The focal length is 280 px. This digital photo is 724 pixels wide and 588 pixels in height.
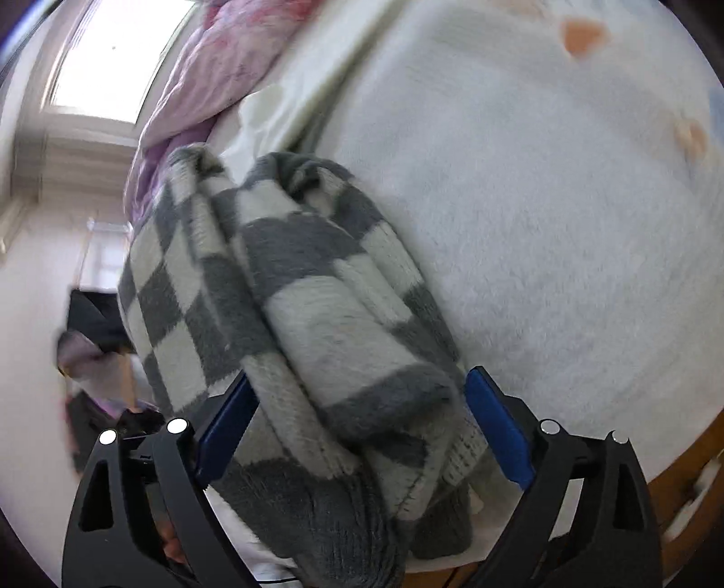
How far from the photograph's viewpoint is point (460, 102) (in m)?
0.160

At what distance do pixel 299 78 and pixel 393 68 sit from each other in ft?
0.558

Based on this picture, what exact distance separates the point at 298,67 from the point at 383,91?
0.708 ft

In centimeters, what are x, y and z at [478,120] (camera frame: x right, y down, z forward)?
(8.3, -12.3, 15.4)

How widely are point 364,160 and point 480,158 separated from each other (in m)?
0.097

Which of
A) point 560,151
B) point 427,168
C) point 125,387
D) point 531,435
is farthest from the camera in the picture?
point 125,387

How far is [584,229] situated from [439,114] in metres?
0.131

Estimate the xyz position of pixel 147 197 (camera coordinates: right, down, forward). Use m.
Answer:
(-0.696, -0.332, 0.687)

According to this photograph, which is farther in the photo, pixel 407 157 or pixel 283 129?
pixel 283 129

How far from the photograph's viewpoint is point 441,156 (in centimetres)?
17.2

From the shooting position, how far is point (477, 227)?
15.9cm

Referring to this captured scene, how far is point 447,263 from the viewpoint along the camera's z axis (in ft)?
0.562

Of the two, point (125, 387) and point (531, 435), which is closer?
point (531, 435)

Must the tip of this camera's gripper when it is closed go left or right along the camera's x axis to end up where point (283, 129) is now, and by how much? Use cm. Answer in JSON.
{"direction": "left", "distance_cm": 8.3}

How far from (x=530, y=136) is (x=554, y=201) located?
47 millimetres

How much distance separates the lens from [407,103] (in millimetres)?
187

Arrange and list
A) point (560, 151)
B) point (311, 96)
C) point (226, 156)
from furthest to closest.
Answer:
point (226, 156), point (311, 96), point (560, 151)

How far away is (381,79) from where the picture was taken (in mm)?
203

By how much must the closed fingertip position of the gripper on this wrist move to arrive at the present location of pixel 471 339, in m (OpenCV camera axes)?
(0.069, -0.011, 0.033)

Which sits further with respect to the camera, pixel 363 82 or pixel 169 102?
pixel 169 102

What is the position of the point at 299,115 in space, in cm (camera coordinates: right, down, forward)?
(-6.3, -19.3, 24.6)

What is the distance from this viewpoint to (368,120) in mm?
211

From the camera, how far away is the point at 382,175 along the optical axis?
201 millimetres

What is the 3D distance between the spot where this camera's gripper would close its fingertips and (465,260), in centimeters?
9.5

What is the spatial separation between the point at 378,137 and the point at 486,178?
9.9cm

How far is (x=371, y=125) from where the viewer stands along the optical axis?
0.208 meters

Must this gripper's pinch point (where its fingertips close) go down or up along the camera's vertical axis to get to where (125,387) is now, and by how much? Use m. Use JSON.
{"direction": "down", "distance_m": 0.452}
